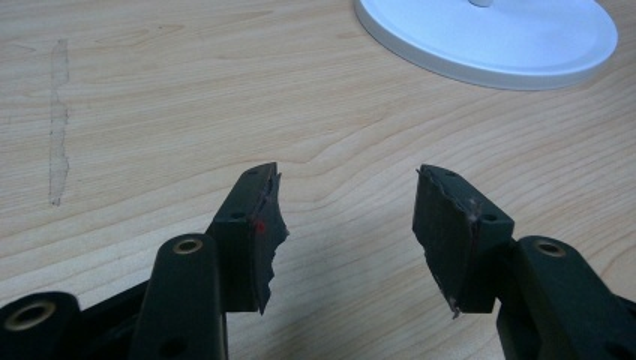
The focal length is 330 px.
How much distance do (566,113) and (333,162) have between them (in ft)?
0.53

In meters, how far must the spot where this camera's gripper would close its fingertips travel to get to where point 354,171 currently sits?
0.06

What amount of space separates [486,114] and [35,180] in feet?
0.84

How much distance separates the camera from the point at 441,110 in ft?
0.68

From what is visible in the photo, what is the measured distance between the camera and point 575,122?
0.21m

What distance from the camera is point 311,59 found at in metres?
0.23

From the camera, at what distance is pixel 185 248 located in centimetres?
7.2

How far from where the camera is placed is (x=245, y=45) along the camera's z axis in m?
0.24

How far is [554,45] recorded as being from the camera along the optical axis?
242mm

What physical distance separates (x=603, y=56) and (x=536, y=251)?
0.832ft

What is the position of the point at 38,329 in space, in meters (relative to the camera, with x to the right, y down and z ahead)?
(-0.044, 0.024, 0.051)

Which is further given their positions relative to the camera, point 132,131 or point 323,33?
point 323,33

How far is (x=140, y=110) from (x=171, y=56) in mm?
57

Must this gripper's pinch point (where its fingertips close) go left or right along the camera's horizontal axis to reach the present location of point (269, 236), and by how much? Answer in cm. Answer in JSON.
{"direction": "left", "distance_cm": 2.2}

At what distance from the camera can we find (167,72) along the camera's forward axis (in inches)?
8.58

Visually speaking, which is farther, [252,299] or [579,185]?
[579,185]

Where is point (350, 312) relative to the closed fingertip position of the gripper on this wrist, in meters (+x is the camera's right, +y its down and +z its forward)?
(0.003, 0.047, 0.019)

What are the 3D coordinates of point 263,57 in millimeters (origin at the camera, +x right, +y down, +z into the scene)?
(-39, -88, 233)

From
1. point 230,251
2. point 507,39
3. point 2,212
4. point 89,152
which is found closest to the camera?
point 230,251

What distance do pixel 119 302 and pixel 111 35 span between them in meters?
0.25

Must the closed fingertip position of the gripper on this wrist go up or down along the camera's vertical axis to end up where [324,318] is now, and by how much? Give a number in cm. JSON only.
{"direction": "down", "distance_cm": 4.8}

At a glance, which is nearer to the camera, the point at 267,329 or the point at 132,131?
the point at 267,329

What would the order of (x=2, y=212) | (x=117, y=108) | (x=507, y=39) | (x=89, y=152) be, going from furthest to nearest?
(x=507, y=39)
(x=117, y=108)
(x=89, y=152)
(x=2, y=212)

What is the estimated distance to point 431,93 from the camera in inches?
8.55

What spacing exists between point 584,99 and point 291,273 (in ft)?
0.75

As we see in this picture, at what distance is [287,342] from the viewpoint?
12.5 centimetres

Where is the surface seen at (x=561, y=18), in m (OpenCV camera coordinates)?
(0.201, -0.133, 0.266)
